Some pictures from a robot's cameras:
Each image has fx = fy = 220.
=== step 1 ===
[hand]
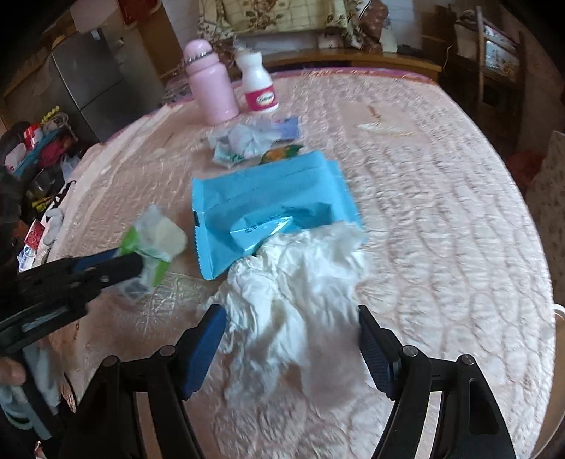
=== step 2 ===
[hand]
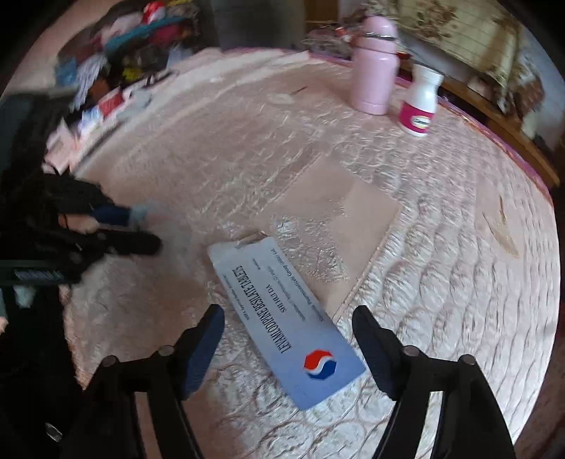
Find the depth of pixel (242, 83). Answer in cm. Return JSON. {"estimate_cm": 36.2}
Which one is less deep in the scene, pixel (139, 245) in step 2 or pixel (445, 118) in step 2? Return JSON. {"estimate": "pixel (139, 245) in step 2"}
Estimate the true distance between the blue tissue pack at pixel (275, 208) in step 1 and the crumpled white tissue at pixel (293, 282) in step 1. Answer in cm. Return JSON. {"estimate_cm": 4.9}
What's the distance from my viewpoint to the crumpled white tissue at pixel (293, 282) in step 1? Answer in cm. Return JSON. {"estimate_cm": 12.6}
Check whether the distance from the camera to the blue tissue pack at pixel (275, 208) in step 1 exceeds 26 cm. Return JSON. {"estimate": false}
